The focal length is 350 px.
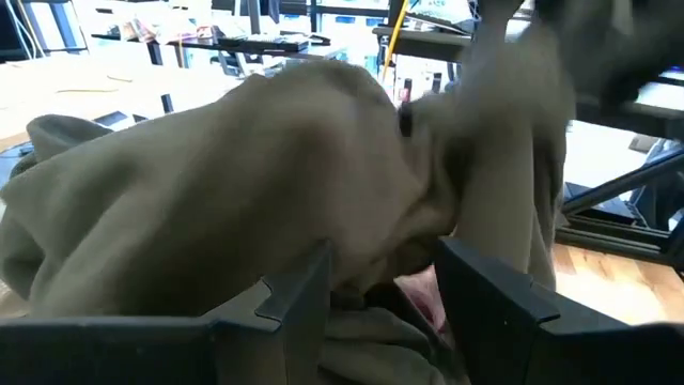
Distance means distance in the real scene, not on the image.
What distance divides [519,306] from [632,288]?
2.185 feet

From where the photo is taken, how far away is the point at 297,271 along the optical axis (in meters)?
0.080

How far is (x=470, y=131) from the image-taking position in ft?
0.459

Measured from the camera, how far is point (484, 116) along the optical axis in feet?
0.456

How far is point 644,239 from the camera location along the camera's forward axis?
25.09 inches

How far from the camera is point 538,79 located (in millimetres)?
141

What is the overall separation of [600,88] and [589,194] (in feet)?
1.778

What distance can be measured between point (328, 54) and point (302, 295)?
6.249ft

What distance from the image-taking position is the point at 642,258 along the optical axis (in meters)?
0.612

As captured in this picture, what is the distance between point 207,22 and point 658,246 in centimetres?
232.8

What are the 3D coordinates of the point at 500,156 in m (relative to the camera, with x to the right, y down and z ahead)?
(0.062, -0.016, 0.137)

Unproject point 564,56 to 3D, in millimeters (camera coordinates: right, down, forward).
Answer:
(99, -63, 155)

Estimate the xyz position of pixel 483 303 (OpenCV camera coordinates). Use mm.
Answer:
(29, 23, 73)

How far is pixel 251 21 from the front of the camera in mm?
2040

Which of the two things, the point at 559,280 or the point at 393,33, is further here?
the point at 393,33

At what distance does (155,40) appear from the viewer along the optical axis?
1.958m

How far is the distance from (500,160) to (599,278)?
1.908 feet

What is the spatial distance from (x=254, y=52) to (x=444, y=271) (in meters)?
2.018

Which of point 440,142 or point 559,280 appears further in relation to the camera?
point 559,280

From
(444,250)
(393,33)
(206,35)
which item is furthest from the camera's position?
(206,35)

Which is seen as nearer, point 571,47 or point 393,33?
point 571,47

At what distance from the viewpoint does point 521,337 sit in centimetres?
6.0

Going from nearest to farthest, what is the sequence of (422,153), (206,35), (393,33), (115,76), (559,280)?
(422,153) → (559,280) → (393,33) → (115,76) → (206,35)
